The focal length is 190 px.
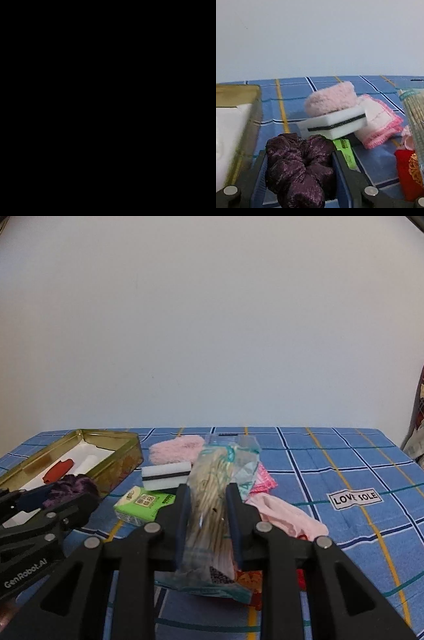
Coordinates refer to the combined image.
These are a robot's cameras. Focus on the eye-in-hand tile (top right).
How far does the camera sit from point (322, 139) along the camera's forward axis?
111 millimetres

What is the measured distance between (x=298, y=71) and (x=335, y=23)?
13.8 centimetres

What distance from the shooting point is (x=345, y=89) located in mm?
216

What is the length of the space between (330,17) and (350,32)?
2.48 inches

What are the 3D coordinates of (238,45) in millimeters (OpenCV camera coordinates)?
(-162, -118, 333)

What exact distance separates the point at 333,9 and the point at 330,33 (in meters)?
0.055

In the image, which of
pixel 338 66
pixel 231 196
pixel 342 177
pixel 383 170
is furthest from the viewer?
pixel 338 66

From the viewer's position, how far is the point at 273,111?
0.287 meters

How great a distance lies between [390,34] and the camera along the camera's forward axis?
0.438 m

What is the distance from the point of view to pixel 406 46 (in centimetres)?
47.3

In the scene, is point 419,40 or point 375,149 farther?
point 419,40

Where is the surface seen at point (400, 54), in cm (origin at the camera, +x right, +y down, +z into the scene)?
(23.0, -13.9, 47.9)

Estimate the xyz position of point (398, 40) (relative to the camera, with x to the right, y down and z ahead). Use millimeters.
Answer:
(217, -171, 455)

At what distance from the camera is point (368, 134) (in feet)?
0.713

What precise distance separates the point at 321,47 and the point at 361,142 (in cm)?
24.5

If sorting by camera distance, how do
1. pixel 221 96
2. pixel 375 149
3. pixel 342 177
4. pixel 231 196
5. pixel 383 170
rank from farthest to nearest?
pixel 221 96, pixel 375 149, pixel 383 170, pixel 342 177, pixel 231 196

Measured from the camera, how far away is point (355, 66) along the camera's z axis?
447 mm

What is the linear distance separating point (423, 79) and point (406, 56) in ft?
0.288

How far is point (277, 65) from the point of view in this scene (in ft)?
1.254

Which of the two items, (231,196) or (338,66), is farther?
(338,66)

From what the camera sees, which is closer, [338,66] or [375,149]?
[375,149]

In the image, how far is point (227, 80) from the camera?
35.9cm

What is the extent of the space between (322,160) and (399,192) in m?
0.125
